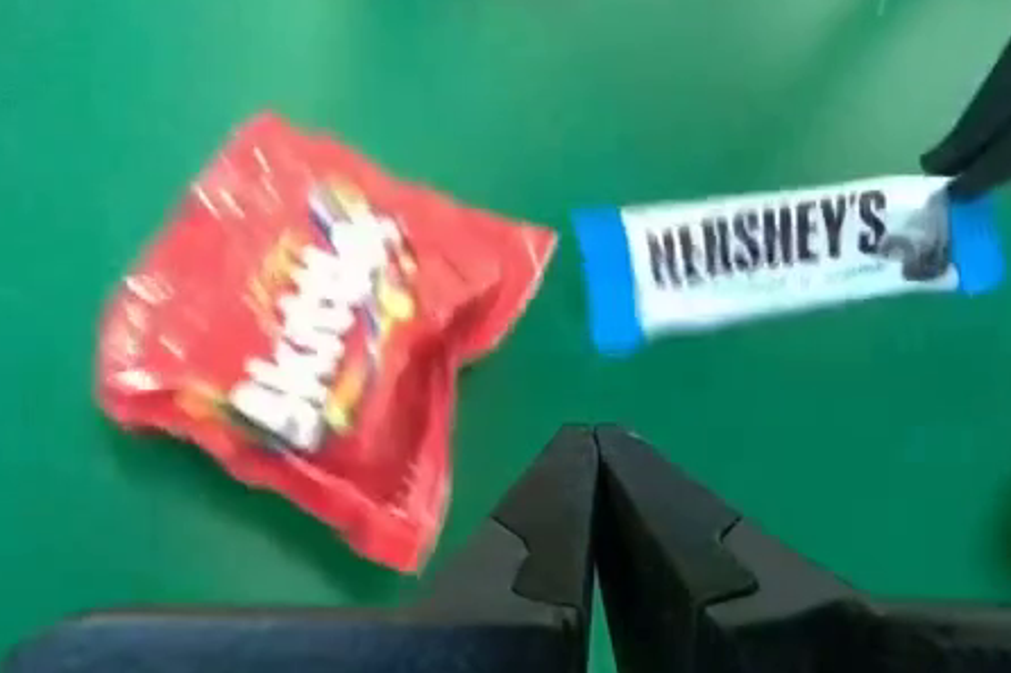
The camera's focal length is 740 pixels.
Would a person carrying the bar over to the red packet have to move it toward the right or the left side of the photo?
Left.
Is the red packet narrow enough for the jaws at an opening of 10 centimetres? Return a boolean.
True
